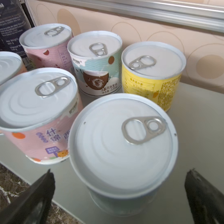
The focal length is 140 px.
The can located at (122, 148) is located 2 cm from the end effector's fingertips.
